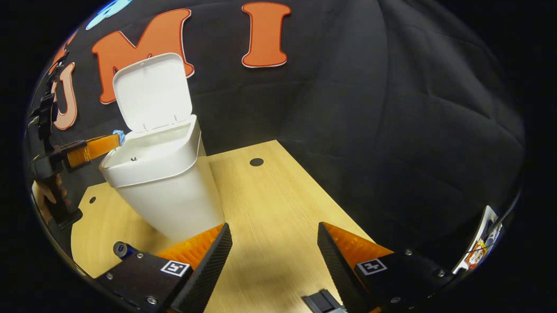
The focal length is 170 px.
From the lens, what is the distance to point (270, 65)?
498mm

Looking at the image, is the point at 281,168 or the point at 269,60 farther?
the point at 281,168

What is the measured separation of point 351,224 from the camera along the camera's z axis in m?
0.369

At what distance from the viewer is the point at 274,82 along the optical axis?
55.3 centimetres

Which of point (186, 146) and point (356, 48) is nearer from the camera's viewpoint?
point (186, 146)

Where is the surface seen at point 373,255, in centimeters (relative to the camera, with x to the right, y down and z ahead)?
(6.2, 7.2, 7.8)

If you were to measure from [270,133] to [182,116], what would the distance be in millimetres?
415

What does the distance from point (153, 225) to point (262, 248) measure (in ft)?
0.854

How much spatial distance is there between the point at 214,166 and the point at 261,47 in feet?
1.717

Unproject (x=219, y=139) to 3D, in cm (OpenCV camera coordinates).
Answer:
(-22.7, -7.6, 62.2)

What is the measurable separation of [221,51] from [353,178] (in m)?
0.799

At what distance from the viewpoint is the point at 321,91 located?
63.8cm

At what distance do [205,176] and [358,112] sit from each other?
1.901ft

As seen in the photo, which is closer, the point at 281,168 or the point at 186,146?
the point at 186,146

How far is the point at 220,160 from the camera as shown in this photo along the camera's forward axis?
0.668 meters

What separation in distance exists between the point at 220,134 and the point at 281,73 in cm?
33.9

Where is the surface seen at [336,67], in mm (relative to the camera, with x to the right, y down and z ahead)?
(225, -383, 536)

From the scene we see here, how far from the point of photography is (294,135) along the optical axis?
779 millimetres

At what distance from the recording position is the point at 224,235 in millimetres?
122

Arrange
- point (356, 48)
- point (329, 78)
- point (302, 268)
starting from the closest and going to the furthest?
point (302, 268) → point (356, 48) → point (329, 78)

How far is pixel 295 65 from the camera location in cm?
53.0

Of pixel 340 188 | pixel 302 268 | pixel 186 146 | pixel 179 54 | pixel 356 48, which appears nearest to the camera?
pixel 186 146

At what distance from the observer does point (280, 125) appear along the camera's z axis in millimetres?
708
